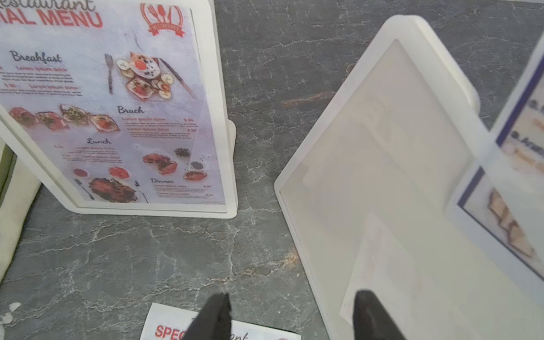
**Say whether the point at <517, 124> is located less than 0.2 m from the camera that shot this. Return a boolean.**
true

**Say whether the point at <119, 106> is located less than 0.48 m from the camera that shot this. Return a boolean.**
true

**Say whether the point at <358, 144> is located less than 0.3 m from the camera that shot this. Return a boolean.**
true

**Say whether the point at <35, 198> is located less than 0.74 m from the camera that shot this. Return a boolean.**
true

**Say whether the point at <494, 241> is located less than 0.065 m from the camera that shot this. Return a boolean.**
false

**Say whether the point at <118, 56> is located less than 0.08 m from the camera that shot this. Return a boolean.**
false

